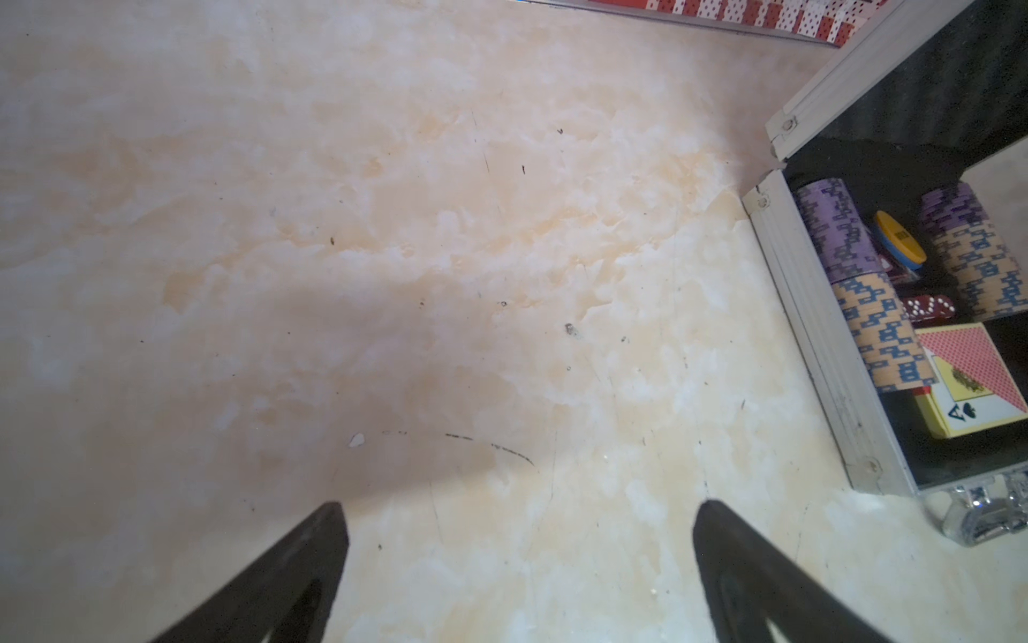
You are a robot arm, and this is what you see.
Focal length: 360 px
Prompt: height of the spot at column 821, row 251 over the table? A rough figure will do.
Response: About 1 inch

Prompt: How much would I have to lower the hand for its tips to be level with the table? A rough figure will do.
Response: About 3 inches

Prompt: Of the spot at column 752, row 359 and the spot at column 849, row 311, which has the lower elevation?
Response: The spot at column 752, row 359

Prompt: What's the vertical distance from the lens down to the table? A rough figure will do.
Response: About 8 inches

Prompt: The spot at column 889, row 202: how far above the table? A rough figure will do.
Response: About 1 inch

